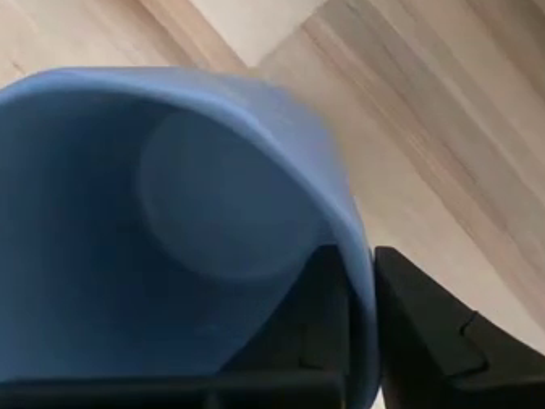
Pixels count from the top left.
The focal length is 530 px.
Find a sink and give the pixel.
Can't see any sink.
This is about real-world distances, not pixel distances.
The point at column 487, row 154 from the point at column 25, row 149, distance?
140 mm.
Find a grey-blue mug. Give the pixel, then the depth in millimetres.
column 97, row 248, 149 mm
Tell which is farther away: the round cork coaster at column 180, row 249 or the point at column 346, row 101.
No round cork coaster visible.
